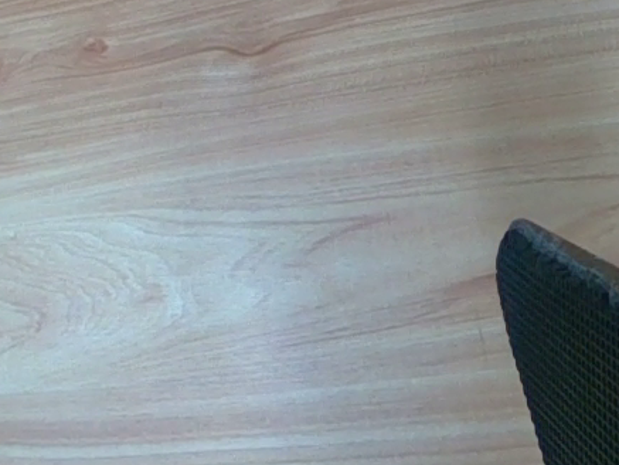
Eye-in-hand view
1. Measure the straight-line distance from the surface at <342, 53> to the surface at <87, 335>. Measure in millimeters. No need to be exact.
about 137 mm
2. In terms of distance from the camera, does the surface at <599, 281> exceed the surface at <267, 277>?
no
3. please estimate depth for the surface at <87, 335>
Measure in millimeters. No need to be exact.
about 331 mm
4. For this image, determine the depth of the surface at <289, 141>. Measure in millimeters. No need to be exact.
about 303 mm
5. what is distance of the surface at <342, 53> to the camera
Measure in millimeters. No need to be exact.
about 295 mm
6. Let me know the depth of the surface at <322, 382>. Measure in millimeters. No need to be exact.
about 307 mm
